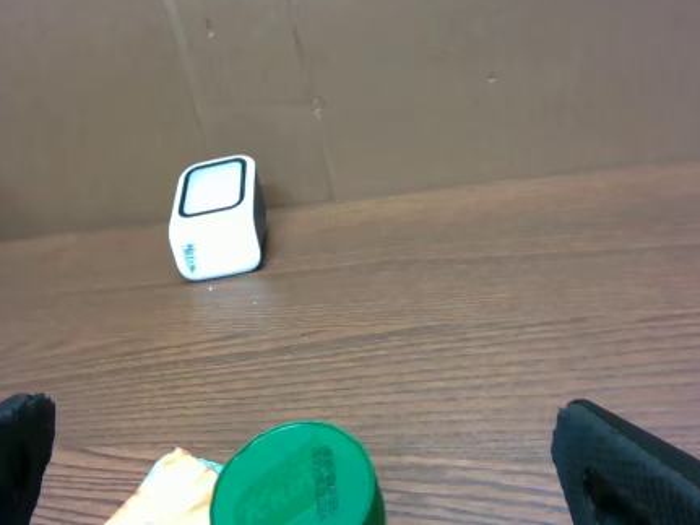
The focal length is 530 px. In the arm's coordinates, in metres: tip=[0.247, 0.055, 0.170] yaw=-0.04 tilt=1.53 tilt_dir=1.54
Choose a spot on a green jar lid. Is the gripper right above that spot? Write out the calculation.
Green jar lid: at (298, 478)
Where the gripper would land: below the picture
Error right in the picture ≈ -0.027 m
Error up in the picture ≈ 0.069 m
Picture right, in the arm's axes = (cos(yaw), sin(yaw)) = (cos(-0.04), sin(-0.04)) = (0.999, -0.040)
Picture up, in the arm's axes = (-sin(yaw), cos(yaw)) = (0.040, 0.999)
Move = error right × picture right + error up × picture up = -0.027 × (0.999, -0.040) + 0.069 × (0.040, 0.999) = (-0.024, 0.070) m
Goal = tip + move = (0.247, 0.055) + (-0.024, 0.070) = (0.223, 0.125) m
Distance to move = √((-0.024)² + 0.070²) = 0.074 m
Lined up (within 0.02 m)? 0.074 ≥ 0.02, so no
